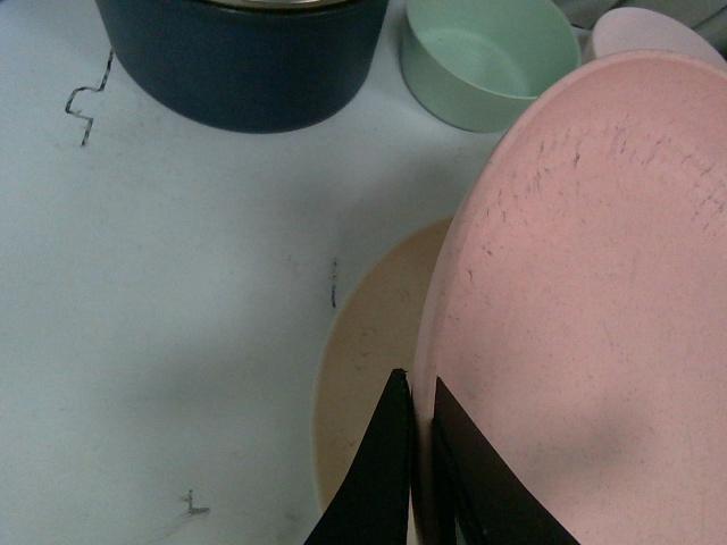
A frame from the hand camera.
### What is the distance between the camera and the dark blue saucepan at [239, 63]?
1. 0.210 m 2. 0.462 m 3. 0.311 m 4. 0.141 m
1. 0.210 m

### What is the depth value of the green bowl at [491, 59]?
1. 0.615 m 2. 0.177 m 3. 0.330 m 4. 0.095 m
3. 0.330 m

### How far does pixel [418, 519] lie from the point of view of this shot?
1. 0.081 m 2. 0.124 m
1. 0.081 m

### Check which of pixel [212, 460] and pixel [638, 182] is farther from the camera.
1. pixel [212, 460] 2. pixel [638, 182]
1. pixel [212, 460]

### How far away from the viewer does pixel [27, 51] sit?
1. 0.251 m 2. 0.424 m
1. 0.251 m

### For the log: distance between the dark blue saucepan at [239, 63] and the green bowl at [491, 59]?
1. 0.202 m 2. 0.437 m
1. 0.202 m

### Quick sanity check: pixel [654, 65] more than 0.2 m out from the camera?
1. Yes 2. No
2. No

